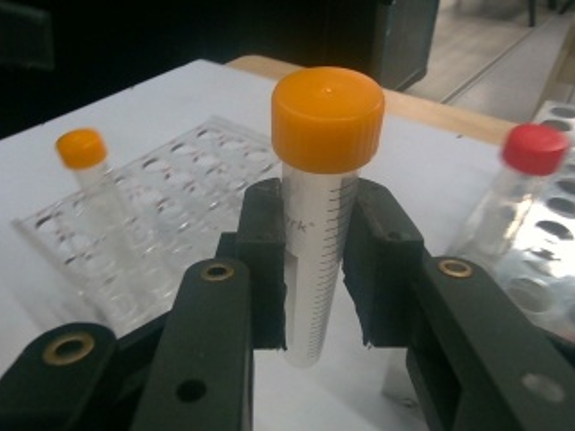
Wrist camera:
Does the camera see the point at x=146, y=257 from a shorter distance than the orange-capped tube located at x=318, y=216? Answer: no
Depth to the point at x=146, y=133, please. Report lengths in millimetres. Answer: Estimated at 430 mm.
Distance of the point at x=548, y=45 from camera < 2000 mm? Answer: no
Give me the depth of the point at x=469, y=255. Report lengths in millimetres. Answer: Estimated at 184 mm.
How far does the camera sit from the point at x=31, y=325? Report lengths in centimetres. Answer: Roughly 25.0 cm from the viewpoint.
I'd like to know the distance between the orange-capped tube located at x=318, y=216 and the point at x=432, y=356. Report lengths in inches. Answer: About 1.3 in apart.
